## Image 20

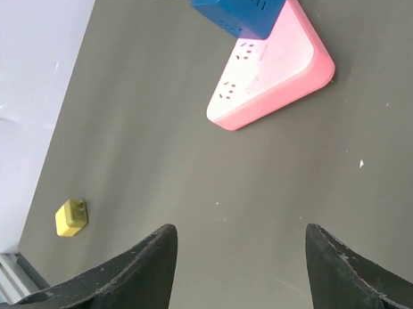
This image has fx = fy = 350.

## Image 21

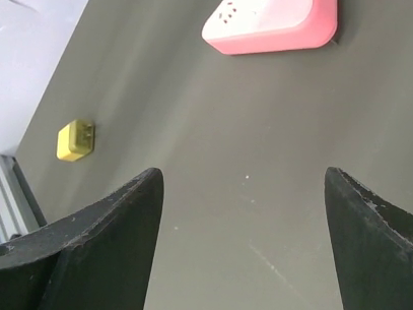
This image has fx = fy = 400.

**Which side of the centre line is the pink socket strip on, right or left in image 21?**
right

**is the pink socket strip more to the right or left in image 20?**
right

